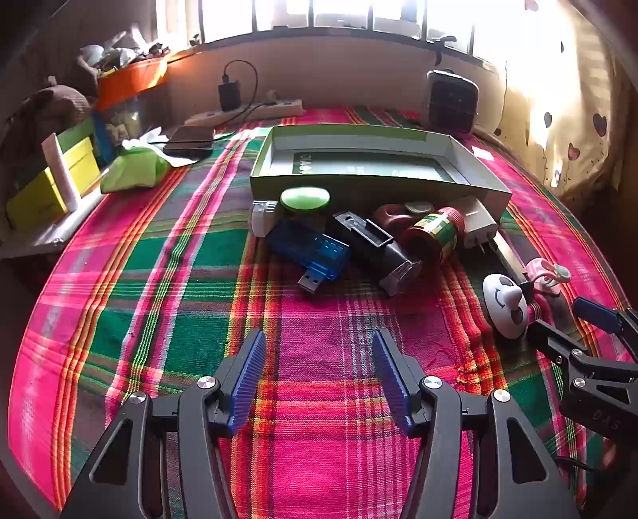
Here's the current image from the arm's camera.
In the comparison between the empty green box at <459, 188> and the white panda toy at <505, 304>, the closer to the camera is the white panda toy.
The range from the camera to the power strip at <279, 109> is 0.41 m.
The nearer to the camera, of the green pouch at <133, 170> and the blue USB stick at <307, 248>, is the blue USB stick.
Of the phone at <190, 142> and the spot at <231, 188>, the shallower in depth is the spot at <231, 188>.
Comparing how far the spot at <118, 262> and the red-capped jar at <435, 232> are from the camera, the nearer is the red-capped jar at <435, 232>.
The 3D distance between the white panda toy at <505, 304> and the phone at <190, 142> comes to 0.40 m.
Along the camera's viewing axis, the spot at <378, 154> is 0.28 m out.
